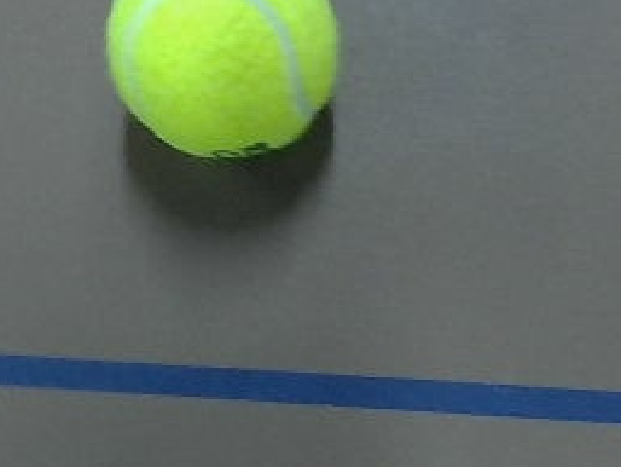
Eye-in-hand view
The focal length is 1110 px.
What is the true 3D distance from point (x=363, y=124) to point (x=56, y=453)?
Roughly 14.8 centimetres.
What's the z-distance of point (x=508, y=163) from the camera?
Roughly 36.5 centimetres.
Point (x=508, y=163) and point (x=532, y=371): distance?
Roughly 6.8 centimetres.
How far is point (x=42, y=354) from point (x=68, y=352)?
Roughly 0.9 centimetres.
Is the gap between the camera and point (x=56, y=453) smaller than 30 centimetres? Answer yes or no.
No.
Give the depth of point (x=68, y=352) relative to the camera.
Roughly 36.6 centimetres.
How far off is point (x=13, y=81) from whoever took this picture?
Roughly 37.9 centimetres.
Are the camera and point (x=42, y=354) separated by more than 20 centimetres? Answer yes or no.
Yes.
